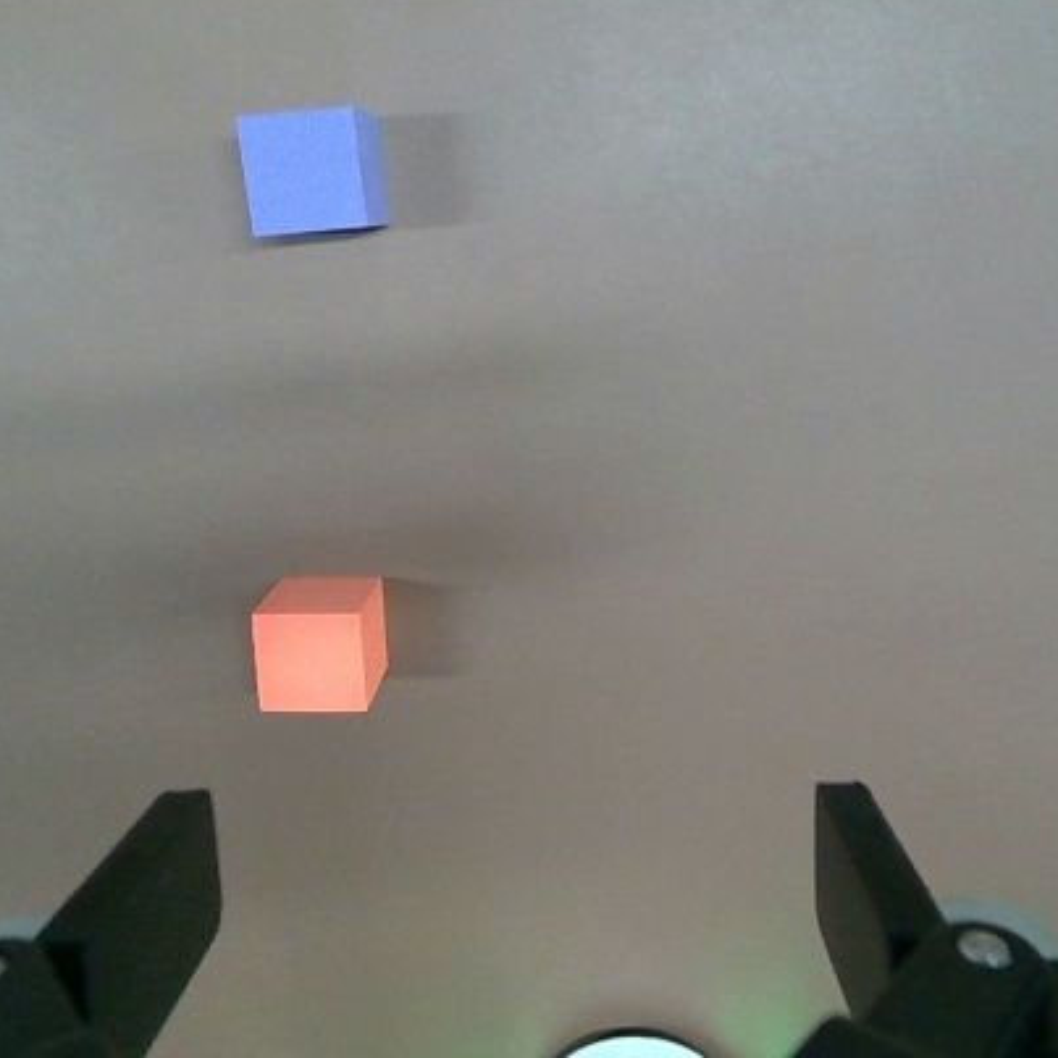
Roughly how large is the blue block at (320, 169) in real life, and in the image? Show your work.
Real size ~ 7.1 cm
Edge pixels: (244, 176), (383, 165)
Size in pixels = sqrt((383 - 244)**2 + (176 - 165)**2) = 139 px
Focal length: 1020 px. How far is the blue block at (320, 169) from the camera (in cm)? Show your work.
Depth = focal length * real size / size in pixels = 1020 * 7.1 / 139 = 52.1 cm
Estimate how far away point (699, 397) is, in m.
0.592
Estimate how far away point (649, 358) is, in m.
0.587
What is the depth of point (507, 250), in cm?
57.5
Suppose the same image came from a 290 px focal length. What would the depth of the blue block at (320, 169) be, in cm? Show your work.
Depth = focal length * real size / size in pixels = 290 * 7.1 / 139 = 14.8 cm
